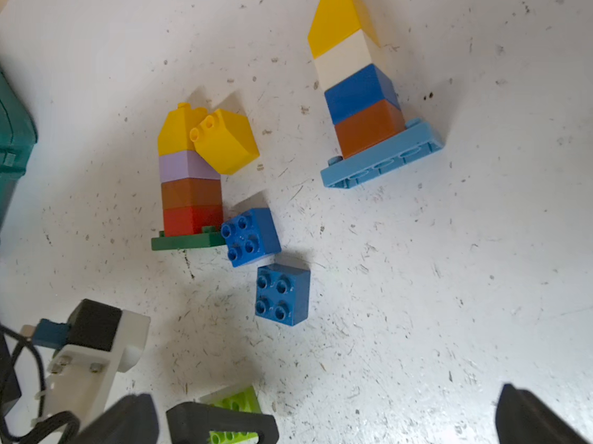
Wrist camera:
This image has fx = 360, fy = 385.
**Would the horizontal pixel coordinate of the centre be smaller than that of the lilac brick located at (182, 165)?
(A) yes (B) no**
B

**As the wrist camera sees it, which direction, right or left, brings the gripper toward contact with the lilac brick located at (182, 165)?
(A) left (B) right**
A

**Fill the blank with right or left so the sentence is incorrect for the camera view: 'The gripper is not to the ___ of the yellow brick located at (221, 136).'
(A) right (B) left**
A

